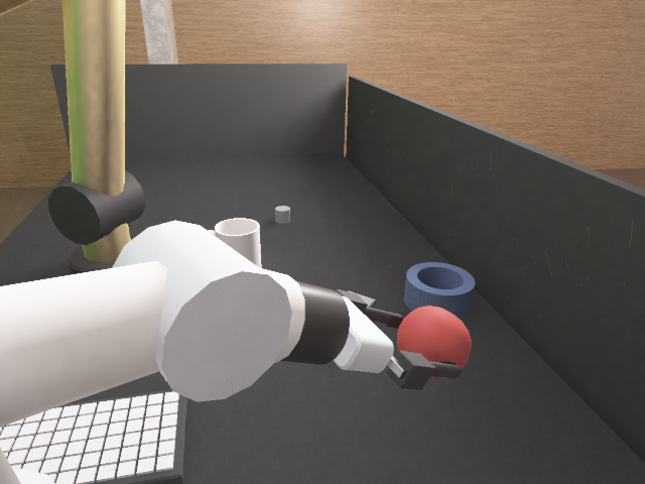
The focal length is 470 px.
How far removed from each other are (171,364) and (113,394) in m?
0.387

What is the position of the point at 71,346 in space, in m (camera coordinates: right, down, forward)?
(-0.127, 0.053, 0.235)

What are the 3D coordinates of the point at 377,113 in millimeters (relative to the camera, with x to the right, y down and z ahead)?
(159, -373, 1351)

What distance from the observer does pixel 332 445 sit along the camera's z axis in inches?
20.71

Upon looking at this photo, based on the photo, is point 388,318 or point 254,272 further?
point 388,318

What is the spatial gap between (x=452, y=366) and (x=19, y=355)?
37.0 centimetres

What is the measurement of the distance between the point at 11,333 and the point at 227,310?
0.109 m

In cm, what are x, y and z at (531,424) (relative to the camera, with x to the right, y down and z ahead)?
(25.1, 21.8, 55.8)

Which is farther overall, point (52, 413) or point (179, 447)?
point (52, 413)

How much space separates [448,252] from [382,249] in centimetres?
14.0

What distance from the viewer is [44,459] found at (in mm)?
488

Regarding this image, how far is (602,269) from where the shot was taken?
0.578 meters

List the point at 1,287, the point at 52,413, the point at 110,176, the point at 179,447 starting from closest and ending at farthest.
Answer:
the point at 1,287, the point at 179,447, the point at 52,413, the point at 110,176

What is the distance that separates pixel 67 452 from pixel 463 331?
0.438 metres

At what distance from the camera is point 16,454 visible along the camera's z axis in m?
0.489

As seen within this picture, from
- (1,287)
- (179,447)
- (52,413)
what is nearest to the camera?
(1,287)

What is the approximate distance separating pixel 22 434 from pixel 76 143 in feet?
1.444

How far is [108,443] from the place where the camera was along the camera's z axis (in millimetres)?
504

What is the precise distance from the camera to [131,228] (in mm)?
1062

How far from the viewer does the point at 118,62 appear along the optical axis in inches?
27.81

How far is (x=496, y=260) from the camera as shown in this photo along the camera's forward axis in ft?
2.647

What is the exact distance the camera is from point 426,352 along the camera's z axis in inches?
18.83

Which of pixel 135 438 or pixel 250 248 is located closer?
pixel 135 438
